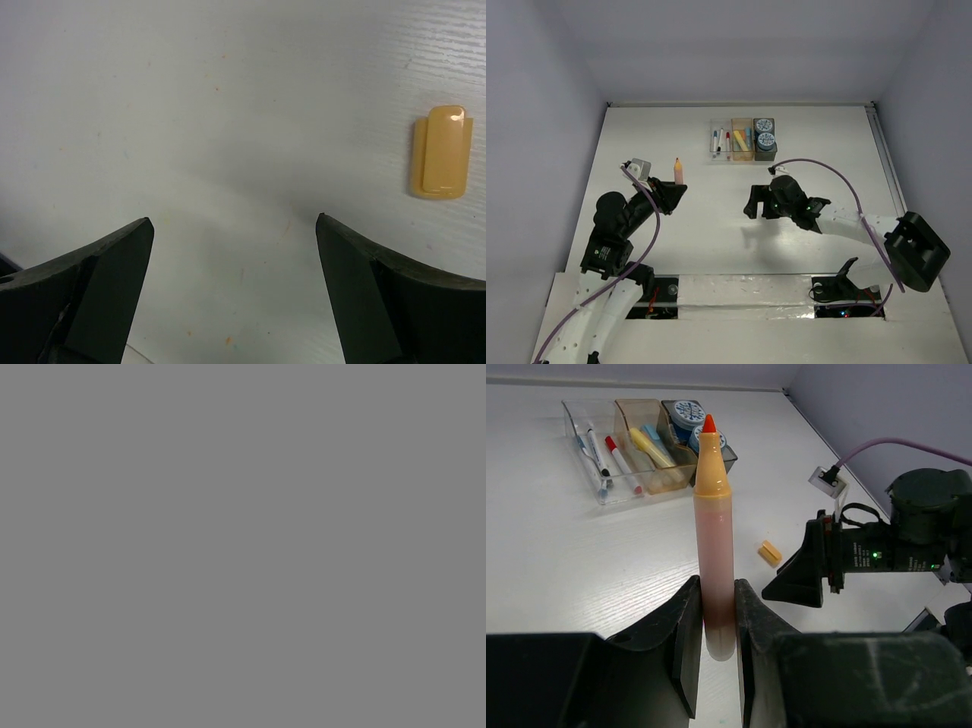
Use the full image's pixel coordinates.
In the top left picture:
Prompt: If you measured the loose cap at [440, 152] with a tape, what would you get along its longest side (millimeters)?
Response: 46 millimeters.

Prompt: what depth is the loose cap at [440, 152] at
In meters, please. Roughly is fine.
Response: 0.14 meters.

